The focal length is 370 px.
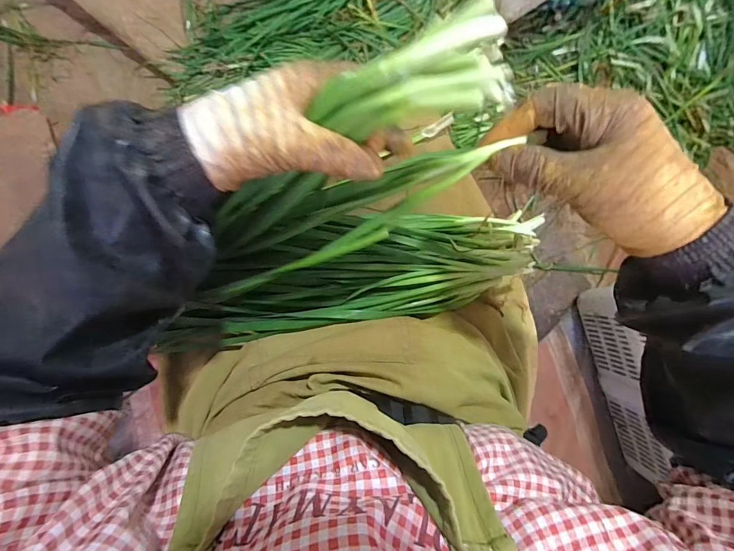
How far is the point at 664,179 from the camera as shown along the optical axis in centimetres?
20.1

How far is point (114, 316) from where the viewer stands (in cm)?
21.6

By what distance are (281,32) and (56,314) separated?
2.436 feet

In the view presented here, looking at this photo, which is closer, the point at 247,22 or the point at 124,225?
the point at 124,225

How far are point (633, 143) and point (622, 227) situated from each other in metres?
0.04

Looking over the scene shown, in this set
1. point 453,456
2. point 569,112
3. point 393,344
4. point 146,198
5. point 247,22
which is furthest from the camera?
point 247,22

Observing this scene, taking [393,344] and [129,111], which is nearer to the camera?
[129,111]

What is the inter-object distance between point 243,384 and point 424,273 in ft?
0.65

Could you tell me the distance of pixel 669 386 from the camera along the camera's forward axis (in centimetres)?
28.1

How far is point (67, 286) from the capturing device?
7.66 inches

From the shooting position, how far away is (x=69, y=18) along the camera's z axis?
84.7 cm

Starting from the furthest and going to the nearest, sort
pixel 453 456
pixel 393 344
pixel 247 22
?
1. pixel 247 22
2. pixel 393 344
3. pixel 453 456

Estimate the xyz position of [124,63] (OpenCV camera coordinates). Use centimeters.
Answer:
(-57.0, -49.4, 85.1)

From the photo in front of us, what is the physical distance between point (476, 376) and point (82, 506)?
299mm

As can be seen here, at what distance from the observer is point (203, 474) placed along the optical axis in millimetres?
225

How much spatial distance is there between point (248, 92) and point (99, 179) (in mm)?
95

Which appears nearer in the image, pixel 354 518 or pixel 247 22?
pixel 354 518

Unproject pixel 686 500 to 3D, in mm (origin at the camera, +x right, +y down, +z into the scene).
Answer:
(202, 142, 241)

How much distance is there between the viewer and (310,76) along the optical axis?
219 millimetres

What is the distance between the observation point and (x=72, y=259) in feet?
0.64

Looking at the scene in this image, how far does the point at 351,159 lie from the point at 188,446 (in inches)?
8.81

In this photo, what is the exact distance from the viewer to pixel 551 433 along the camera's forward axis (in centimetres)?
78.1

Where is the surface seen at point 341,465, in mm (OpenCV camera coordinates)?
(-15, 107, 208)
